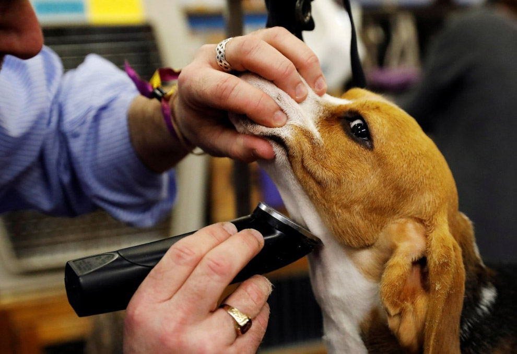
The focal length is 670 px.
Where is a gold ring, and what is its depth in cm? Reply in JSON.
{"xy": [238, 319], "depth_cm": 42.2}
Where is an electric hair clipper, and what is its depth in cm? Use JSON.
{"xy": [138, 261], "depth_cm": 41.9}
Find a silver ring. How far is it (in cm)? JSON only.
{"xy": [223, 55], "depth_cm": 48.2}
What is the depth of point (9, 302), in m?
0.694
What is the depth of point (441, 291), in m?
0.463
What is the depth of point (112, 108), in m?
0.618
